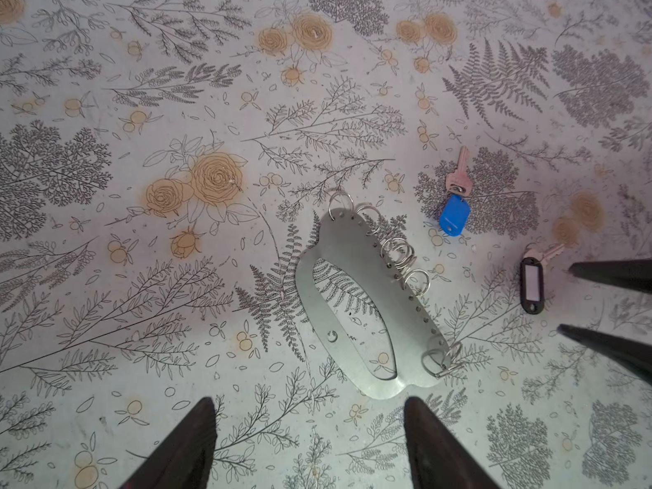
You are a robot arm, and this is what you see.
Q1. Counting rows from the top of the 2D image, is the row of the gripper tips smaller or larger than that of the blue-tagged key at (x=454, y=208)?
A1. The row number is larger for the gripper tips.

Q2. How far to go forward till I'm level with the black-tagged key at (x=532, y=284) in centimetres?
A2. 15.1 cm ahead.

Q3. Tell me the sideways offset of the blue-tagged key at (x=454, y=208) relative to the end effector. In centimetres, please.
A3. It's 13.2 cm right.

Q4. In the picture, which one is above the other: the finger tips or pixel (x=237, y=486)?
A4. In the picture, the finger tips are above pixel (x=237, y=486).

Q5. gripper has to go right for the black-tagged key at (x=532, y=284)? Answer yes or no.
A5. Yes

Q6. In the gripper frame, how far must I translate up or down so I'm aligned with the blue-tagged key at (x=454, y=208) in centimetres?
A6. About 0.9 cm up.

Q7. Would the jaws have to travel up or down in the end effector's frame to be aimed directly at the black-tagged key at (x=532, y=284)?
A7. You'd move down.

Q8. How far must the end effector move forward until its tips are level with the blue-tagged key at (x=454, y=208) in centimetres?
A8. 17.8 cm more.

